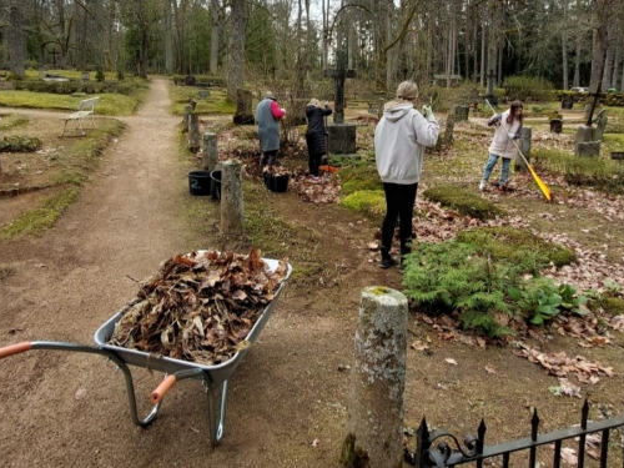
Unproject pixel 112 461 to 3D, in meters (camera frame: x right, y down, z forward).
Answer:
(-1.19, 1.36, 3.20)

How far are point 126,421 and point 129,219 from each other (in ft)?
16.9

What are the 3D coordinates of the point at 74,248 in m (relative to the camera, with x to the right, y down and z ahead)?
(-3.07, 0.19, 6.90)

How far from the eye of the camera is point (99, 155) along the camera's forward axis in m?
12.5

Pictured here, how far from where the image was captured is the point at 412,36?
55.7 feet

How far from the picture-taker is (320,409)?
12.2ft

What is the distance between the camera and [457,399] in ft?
13.0

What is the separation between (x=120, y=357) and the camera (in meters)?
3.11

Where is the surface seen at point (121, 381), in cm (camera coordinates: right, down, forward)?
(-143, 111, 402)

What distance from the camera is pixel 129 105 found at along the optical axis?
23784 mm

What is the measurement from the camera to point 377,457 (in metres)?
2.88

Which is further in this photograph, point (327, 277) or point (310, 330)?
point (327, 277)

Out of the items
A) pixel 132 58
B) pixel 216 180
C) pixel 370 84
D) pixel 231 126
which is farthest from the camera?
pixel 132 58

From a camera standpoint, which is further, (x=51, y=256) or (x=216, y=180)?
(x=216, y=180)

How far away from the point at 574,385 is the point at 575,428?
6.72 ft

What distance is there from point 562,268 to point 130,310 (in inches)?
213

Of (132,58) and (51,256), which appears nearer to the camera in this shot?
(51,256)

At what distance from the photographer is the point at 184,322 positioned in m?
3.37

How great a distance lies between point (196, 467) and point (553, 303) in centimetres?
376

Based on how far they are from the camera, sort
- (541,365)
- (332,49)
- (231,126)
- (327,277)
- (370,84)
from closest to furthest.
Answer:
(541,365) → (327,277) → (231,126) → (332,49) → (370,84)

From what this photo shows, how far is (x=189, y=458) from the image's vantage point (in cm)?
322

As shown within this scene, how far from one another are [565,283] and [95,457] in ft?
16.4

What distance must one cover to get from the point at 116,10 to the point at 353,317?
48.3m
